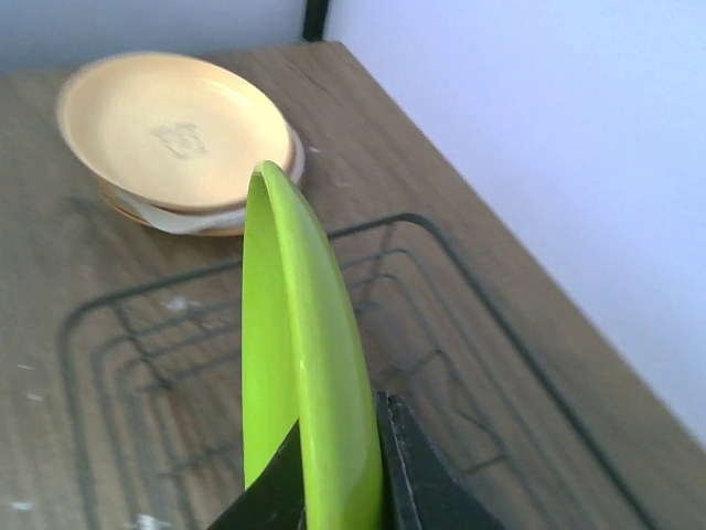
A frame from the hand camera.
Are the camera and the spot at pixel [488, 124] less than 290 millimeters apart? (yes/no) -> no
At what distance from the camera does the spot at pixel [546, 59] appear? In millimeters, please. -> 410 millimeters
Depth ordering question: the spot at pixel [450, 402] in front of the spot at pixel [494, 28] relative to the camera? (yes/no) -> yes
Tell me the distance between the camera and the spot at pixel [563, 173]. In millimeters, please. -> 437 millimeters
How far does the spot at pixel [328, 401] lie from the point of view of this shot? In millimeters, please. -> 62 millimeters
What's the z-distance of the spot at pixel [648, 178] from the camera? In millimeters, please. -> 370 millimeters
